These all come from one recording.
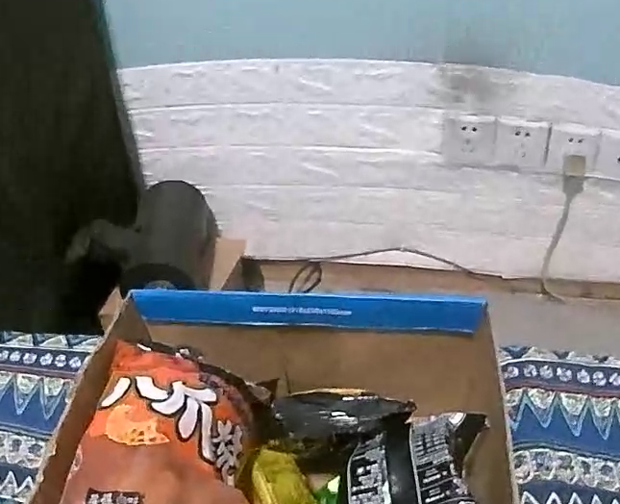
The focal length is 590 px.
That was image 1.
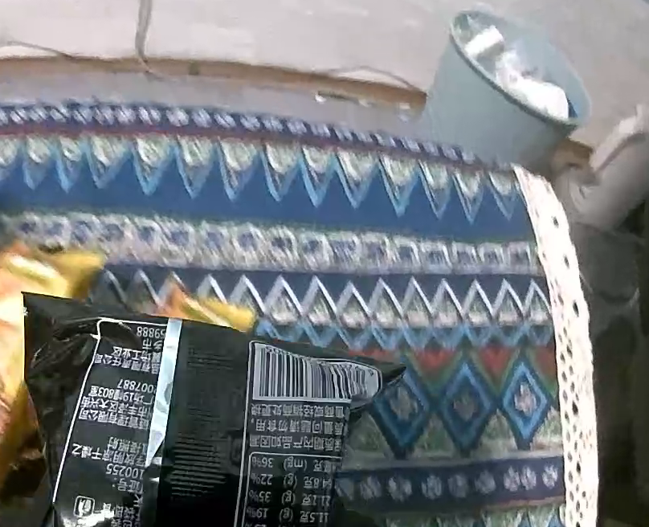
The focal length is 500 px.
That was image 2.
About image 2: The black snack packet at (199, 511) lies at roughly 3.1 in from the camera.
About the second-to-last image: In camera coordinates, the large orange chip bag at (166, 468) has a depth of 9.5 in.
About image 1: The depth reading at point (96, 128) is 32.8 in.
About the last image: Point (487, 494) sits 8.6 in from the camera.
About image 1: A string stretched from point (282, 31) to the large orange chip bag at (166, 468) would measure 28.5 in.
